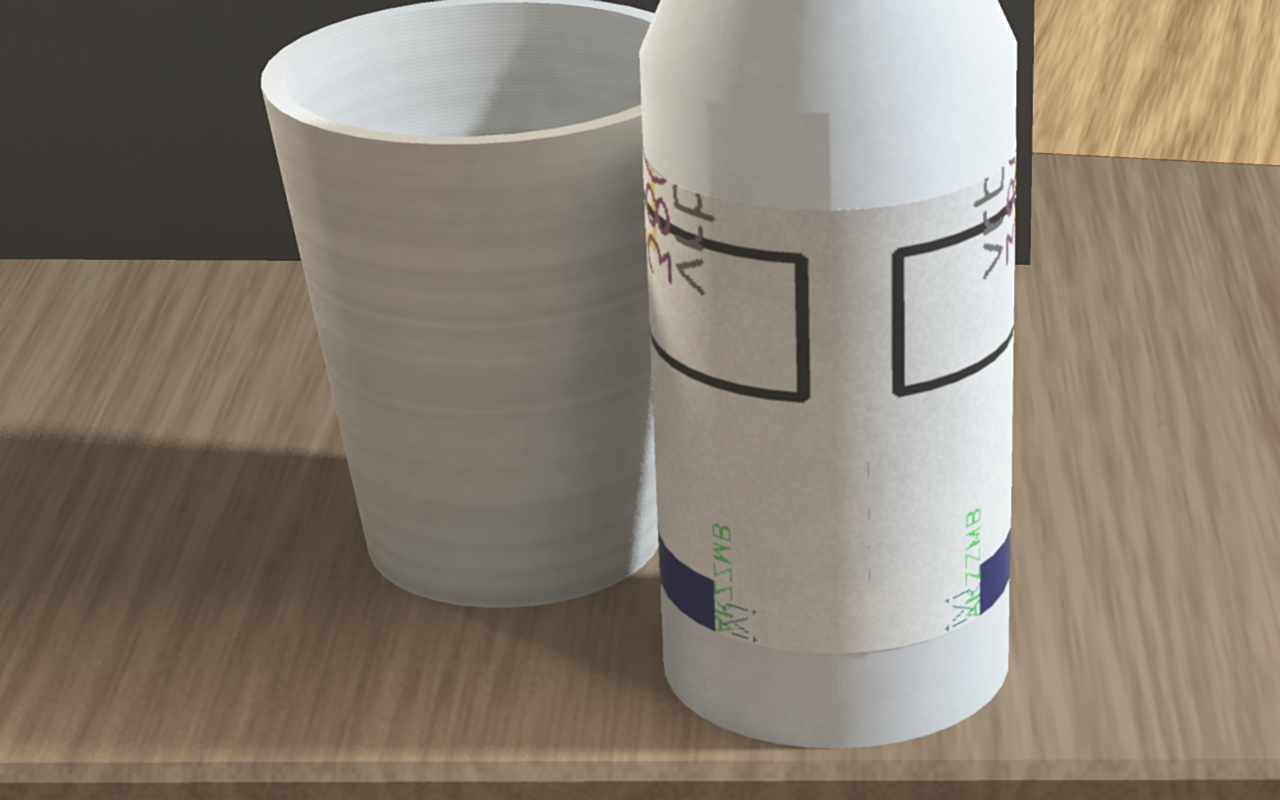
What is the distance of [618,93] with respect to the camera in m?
0.48

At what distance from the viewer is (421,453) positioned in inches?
18.03

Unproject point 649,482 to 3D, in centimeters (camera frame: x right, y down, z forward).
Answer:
(0.1, 1.2, 47.3)

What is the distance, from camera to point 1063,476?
1.648 ft

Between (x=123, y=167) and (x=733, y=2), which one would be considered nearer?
(x=733, y=2)

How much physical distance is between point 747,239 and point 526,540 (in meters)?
0.08

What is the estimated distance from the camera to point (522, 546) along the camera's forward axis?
0.46m

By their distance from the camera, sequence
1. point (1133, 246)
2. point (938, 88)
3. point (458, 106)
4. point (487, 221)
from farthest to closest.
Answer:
point (1133, 246) > point (458, 106) > point (487, 221) > point (938, 88)

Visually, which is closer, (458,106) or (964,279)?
(964,279)

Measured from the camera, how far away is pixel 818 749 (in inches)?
16.92

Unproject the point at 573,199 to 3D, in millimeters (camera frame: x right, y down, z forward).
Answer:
(-9, -28, 436)

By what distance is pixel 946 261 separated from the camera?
0.40 meters

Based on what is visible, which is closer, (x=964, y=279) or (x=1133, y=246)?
(x=964, y=279)

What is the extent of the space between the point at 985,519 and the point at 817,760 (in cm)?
4.0

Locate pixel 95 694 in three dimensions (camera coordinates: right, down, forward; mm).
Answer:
(-78, 42, 451)

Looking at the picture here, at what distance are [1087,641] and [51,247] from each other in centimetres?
23.9

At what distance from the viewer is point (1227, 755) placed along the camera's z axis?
1.393 ft

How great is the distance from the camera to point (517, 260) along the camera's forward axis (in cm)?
43.8

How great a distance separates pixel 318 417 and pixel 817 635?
0.454ft

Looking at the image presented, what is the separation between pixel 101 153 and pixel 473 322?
171 millimetres

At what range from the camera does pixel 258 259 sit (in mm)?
598

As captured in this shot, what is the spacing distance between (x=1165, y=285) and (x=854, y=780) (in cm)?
17.5

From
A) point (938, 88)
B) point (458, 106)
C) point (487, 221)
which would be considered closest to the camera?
point (938, 88)
